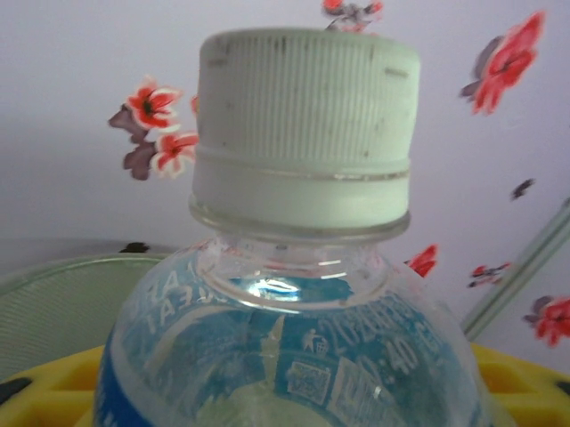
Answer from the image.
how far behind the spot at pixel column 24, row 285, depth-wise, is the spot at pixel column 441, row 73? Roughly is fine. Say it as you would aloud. fifteen centimetres
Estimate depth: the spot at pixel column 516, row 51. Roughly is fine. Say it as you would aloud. forty-one centimetres
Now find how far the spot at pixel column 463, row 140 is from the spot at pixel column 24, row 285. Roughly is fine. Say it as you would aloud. fifty centimetres
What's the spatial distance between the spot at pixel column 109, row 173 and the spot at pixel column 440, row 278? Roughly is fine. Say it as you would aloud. fifty-eight centimetres
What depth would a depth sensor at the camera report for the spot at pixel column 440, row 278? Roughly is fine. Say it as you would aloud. sixty-five centimetres
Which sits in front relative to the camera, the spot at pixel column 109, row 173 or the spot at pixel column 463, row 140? the spot at pixel column 109, row 173
